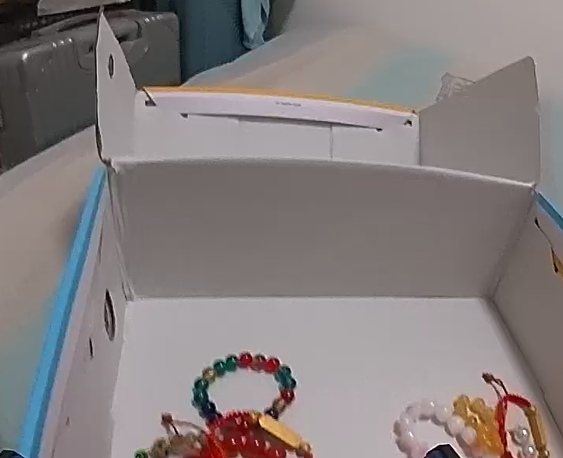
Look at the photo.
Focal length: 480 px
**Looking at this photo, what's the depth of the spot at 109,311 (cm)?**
30.0cm.

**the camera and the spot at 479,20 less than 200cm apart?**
yes

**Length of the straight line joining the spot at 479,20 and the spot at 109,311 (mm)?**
Somewhere around 1269mm.

